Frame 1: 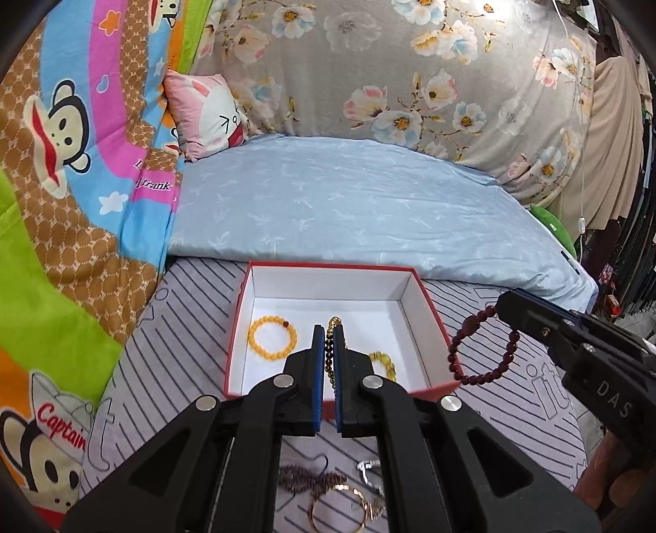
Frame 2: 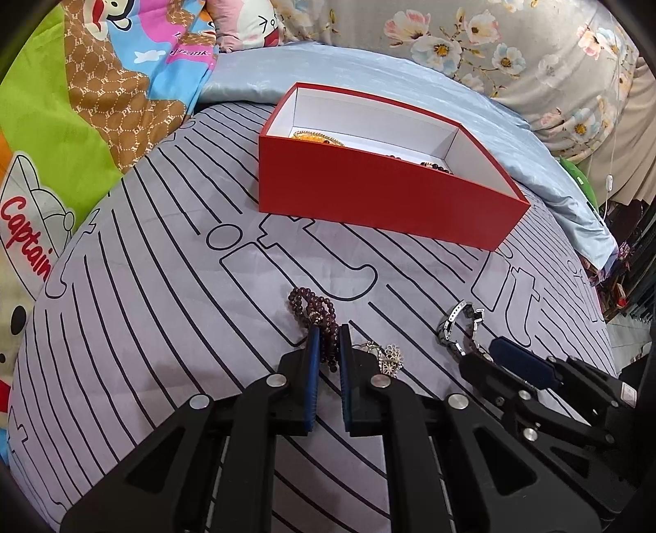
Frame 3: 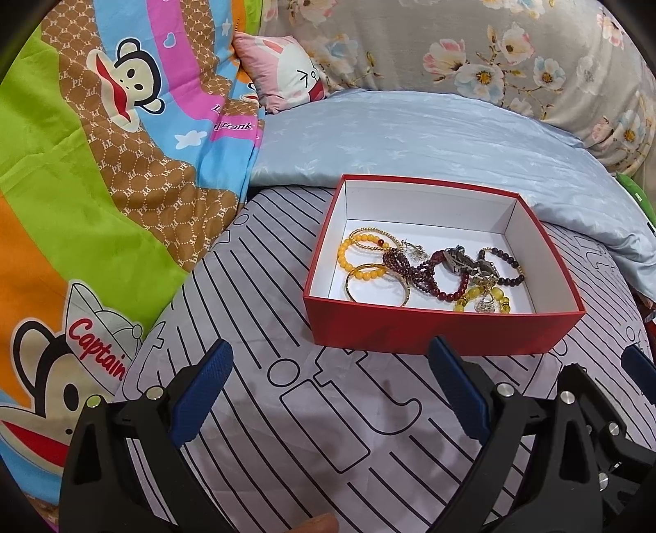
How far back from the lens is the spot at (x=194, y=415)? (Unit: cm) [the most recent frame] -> approximately 6.8 cm
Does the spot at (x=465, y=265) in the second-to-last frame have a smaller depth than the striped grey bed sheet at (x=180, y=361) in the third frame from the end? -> yep
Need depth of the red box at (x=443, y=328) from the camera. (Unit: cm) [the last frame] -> approximately 15.1 cm
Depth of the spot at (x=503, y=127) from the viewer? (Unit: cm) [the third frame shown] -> approximately 59.1 cm
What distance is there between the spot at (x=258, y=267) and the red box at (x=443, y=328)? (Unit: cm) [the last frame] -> approximately 19.6 cm
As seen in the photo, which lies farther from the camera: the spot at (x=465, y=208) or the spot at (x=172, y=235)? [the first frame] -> the spot at (x=465, y=208)
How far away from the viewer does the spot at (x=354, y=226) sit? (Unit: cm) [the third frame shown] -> approximately 31.0 cm
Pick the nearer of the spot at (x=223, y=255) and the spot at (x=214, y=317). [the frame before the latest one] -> the spot at (x=214, y=317)
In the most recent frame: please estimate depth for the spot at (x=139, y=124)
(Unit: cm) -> approximately 26.5 cm
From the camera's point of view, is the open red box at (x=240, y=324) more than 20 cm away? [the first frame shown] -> yep
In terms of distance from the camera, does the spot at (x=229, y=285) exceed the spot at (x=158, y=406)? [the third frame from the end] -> yep
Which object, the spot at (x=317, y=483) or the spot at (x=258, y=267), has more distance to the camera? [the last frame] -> the spot at (x=258, y=267)
